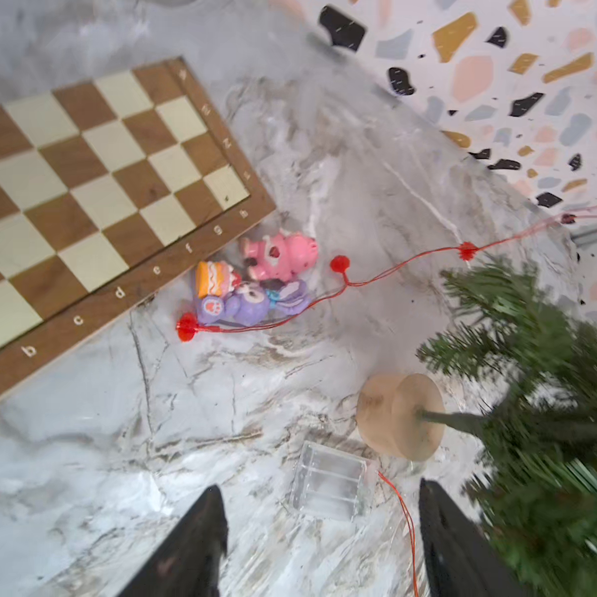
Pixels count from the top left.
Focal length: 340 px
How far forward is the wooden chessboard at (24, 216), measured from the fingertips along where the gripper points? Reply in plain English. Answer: The remaining forward travel before the fingers are even with the wooden chessboard at (24, 216) is 123 millimetres.
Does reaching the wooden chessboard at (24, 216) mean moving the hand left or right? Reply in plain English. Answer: With respect to the fingers, the wooden chessboard at (24, 216) is located on the left.
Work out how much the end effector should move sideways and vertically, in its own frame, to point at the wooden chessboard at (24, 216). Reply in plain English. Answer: The alignment correction needed for the wooden chessboard at (24, 216) in the gripper's own frame is 165 millimetres left and 48 millimetres up.
